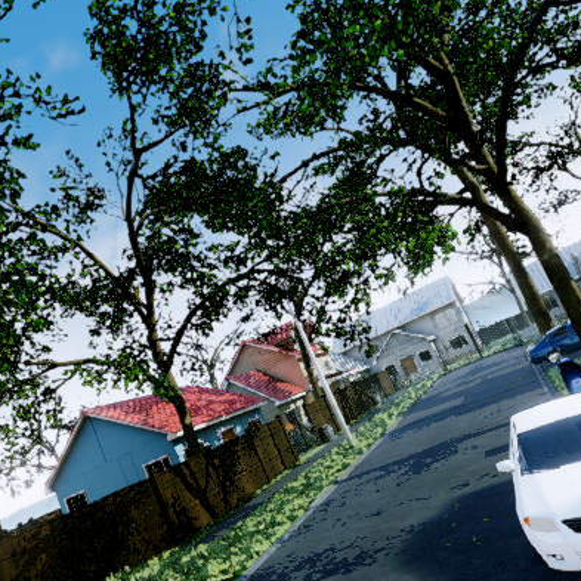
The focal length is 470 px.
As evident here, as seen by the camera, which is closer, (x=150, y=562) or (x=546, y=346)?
(x=150, y=562)

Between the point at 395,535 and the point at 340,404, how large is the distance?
79.9 ft

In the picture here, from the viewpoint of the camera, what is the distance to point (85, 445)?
83.5 feet

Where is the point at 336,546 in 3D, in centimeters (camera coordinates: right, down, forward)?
(92, 523, 912)

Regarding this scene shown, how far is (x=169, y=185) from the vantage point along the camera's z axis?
20.0 meters

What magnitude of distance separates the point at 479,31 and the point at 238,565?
13151 mm

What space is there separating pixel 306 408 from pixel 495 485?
61.3 ft

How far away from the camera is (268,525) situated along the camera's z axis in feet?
41.9

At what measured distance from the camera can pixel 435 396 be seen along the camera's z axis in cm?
2921

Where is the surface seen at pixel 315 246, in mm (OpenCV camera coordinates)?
(926, -1659, 19969)

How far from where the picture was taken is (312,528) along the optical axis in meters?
11.0

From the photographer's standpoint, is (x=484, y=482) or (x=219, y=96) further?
(x=219, y=96)

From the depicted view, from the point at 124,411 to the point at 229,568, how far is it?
17.6 m

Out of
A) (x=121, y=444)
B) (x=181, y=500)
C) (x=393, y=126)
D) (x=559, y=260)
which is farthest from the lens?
(x=121, y=444)

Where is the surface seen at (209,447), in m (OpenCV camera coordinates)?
(-3.25, 6.26, 17.84)

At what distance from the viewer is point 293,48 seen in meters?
7.17

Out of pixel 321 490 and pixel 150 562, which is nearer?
pixel 150 562

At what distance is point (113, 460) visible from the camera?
2457 cm

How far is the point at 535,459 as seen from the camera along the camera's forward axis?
663 cm

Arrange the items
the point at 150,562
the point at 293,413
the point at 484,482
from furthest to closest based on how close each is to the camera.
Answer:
1. the point at 293,413
2. the point at 150,562
3. the point at 484,482

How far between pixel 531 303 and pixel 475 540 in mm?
25252

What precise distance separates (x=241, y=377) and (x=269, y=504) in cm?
2216

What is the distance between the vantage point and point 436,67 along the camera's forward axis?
1501 cm
